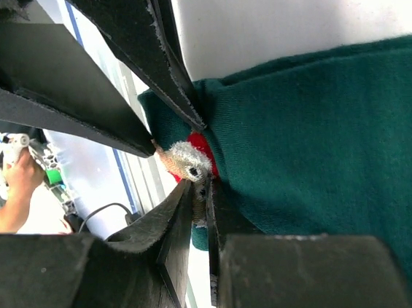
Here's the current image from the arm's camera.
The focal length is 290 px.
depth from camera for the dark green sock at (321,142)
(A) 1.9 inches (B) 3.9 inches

(B)

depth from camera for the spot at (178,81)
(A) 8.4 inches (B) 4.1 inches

(B)

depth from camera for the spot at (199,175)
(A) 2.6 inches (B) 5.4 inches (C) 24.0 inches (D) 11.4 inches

(B)

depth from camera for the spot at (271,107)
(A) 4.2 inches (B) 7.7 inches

(A)

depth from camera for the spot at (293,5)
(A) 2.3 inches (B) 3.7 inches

(B)

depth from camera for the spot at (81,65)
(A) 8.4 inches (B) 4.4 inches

(B)

